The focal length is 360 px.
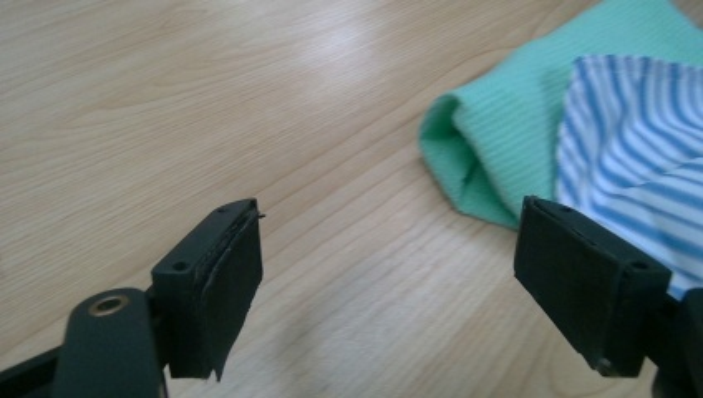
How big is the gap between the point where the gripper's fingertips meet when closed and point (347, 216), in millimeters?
45

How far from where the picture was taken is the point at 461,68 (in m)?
0.206

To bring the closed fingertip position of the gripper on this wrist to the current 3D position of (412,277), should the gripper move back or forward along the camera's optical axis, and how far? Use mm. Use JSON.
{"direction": "forward", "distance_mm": 29}

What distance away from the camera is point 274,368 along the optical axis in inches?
4.94

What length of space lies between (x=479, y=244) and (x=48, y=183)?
0.199m

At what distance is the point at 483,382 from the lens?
0.122 m

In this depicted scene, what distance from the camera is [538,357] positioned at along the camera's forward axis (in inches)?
4.96

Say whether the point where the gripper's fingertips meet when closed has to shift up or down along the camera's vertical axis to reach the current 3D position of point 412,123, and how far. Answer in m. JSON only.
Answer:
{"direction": "up", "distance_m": 0.046}

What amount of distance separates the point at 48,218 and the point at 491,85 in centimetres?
20.1

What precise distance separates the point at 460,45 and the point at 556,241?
0.558ft

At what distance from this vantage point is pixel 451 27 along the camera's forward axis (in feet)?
0.745

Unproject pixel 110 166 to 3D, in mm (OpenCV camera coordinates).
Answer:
(-117, -16, 174)

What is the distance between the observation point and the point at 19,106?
196 millimetres

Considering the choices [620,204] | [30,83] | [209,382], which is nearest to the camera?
[209,382]

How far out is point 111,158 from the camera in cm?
17.6

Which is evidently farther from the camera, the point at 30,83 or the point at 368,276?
the point at 30,83

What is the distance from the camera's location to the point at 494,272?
14.3 cm

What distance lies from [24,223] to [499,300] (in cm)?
20.5

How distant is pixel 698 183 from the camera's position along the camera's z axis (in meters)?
0.138

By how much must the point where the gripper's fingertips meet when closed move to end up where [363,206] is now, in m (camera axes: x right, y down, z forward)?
(-0.004, -0.004, 0.046)

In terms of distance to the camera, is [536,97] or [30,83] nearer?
[536,97]

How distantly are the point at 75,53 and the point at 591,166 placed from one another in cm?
29.1

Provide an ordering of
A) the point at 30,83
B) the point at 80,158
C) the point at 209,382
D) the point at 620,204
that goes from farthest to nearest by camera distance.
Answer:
the point at 30,83
the point at 80,158
the point at 620,204
the point at 209,382

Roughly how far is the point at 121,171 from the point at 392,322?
144mm

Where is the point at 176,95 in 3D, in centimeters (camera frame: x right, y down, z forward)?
(-9.7, -5.8, 19.8)

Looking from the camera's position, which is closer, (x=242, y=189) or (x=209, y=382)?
(x=209, y=382)

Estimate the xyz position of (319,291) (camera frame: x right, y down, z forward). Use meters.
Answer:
(-0.013, 0.036, 0.140)
